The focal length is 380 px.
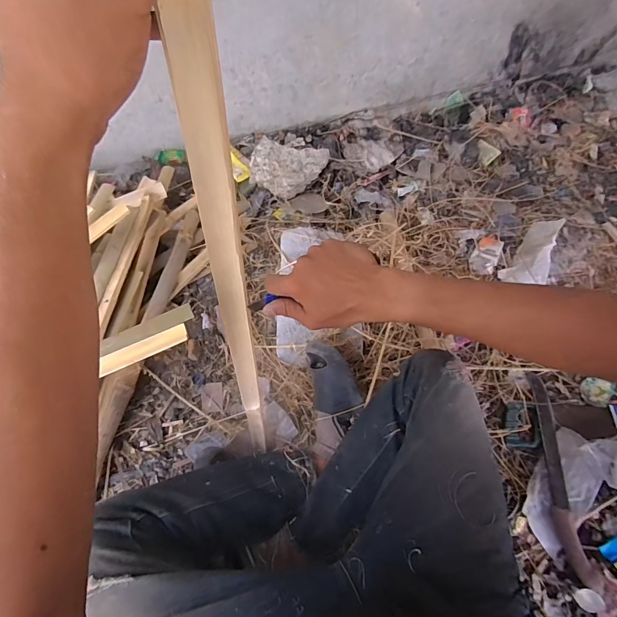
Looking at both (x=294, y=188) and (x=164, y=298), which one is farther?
(x=294, y=188)

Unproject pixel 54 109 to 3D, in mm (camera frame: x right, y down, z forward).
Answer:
(-115, -90, 169)

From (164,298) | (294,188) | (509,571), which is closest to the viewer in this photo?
(509,571)

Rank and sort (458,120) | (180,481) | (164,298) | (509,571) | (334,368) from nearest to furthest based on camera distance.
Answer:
1. (509,571)
2. (180,481)
3. (334,368)
4. (164,298)
5. (458,120)

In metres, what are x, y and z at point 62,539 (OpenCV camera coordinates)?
(-0.131, 0.123, 0.195)

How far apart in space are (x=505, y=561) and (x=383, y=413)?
26.6 cm

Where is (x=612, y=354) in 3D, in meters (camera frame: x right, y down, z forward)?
(0.249, 0.038, 0.320)

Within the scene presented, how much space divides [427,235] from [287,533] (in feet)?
2.61

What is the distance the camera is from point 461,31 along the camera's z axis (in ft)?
3.90

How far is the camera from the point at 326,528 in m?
0.64

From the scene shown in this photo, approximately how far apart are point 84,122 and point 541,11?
155.0cm

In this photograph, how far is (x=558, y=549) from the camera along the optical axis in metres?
0.71

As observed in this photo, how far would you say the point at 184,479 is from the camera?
2.109 ft

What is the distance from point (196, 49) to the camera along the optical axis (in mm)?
236

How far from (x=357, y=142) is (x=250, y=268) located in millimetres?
552

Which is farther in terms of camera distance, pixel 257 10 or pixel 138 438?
pixel 257 10

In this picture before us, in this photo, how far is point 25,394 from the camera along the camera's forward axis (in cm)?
17.2

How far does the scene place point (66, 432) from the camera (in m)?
0.20

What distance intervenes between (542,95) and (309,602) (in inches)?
65.71

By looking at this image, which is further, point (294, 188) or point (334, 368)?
point (294, 188)

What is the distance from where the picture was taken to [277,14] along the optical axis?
3.203ft

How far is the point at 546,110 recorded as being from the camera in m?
1.36

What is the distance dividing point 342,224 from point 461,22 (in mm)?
722
